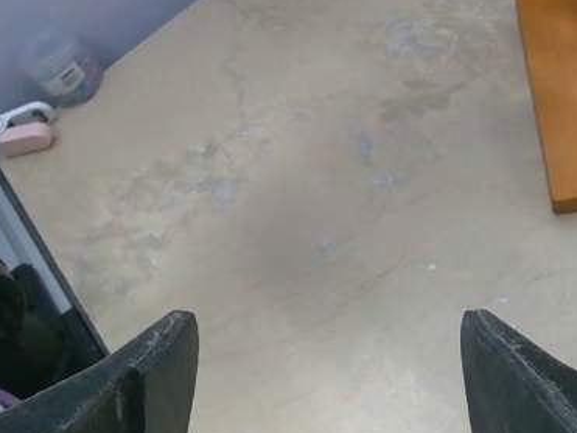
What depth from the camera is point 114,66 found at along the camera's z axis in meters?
0.709

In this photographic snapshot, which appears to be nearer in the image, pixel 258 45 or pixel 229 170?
pixel 229 170

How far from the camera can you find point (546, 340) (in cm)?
41.9

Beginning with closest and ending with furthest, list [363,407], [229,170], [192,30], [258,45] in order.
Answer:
[363,407]
[229,170]
[258,45]
[192,30]

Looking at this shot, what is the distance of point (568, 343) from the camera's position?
41.4 centimetres

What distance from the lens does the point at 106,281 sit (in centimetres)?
56.6

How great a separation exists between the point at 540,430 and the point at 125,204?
1.793 ft

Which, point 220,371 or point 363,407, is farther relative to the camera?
point 220,371

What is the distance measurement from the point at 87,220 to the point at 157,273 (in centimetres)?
9.9

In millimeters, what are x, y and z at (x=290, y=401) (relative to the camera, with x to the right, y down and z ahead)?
(1, 126, 458)

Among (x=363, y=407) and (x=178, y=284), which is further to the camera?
(x=178, y=284)

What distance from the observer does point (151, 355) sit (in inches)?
4.48

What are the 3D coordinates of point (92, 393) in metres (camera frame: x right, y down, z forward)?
(-0.028, 0.025, 0.097)

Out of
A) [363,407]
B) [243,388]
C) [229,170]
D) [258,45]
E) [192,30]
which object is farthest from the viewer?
[192,30]

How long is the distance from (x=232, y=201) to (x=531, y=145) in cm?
24.0

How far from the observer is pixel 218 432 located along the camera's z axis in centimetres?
46.4

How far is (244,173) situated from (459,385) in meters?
0.256

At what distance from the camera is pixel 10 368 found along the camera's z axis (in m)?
0.462

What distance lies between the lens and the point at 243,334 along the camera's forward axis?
49.8 cm

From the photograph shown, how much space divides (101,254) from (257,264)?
0.146 metres

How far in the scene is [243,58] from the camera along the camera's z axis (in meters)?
0.651

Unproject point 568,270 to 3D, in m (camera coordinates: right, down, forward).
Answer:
(0.187, 0.036, 0.438)

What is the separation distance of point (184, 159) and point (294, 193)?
0.118m
